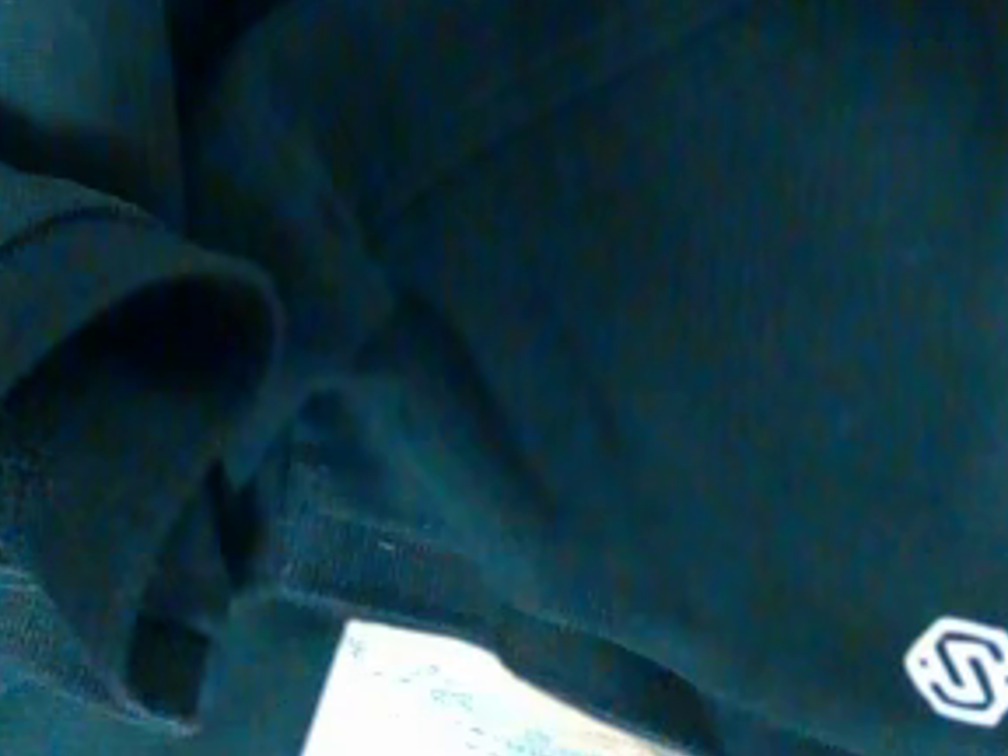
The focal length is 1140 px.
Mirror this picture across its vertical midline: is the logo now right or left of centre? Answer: Left
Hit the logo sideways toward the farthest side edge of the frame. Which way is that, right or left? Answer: Left
